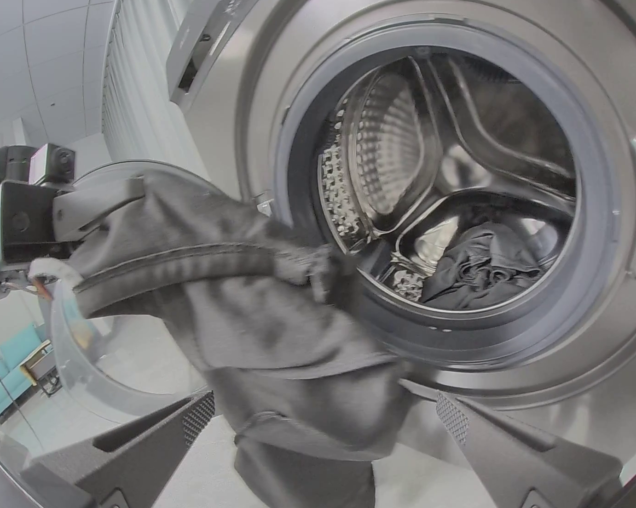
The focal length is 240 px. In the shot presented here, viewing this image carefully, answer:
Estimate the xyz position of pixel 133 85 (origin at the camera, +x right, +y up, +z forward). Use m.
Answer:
(-1.614, 1.522, 1.541)

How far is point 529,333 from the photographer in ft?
0.53

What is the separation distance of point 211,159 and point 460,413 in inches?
16.51

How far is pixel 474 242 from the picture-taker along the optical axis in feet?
1.15

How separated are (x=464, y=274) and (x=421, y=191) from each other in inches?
7.69

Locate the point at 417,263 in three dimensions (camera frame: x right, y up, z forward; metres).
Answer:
(0.242, -0.021, 0.555)

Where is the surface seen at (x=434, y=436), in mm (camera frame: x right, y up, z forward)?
(196, -303, 306)

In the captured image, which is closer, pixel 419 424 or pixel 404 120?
pixel 419 424

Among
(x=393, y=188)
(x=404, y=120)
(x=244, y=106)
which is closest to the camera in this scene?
(x=244, y=106)

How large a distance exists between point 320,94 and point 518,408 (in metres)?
0.38

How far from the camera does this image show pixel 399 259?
0.58m

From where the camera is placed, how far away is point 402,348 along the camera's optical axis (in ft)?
0.91

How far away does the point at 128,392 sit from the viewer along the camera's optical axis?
32.0 centimetres

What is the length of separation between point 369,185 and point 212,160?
1.163 feet

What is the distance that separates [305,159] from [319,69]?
11.2cm

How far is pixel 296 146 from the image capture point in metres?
0.25

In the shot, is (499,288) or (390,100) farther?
(390,100)

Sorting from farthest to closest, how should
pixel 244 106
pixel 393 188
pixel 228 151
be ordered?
pixel 393 188, pixel 228 151, pixel 244 106

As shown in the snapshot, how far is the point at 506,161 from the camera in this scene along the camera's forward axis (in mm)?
330

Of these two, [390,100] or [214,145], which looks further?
[390,100]

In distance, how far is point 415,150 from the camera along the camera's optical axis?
43.9 centimetres

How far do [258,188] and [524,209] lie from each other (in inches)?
17.89

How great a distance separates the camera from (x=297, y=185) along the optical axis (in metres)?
0.29
